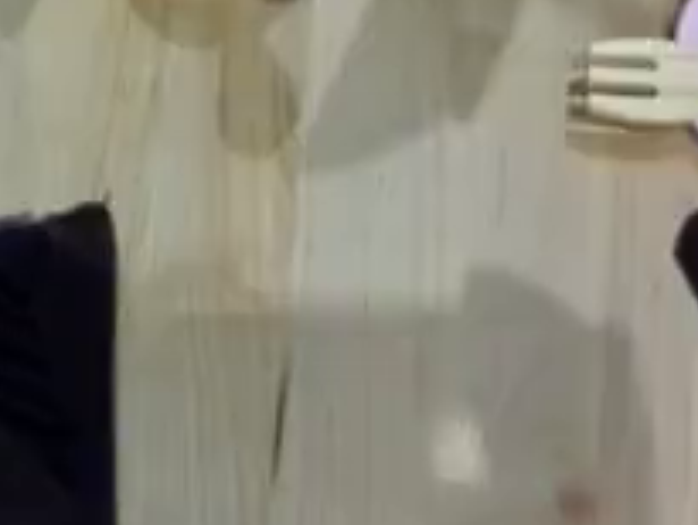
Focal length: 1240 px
The camera sees the surface at <345, 42> at a depth of 40 cm.
The surface at <359, 366> is at a depth of 38 cm.
The segment joining the surface at <423, 376> and the surface at <97, 158> has a length of 12 cm.
The depth of the surface at <260, 144> is 39 cm.
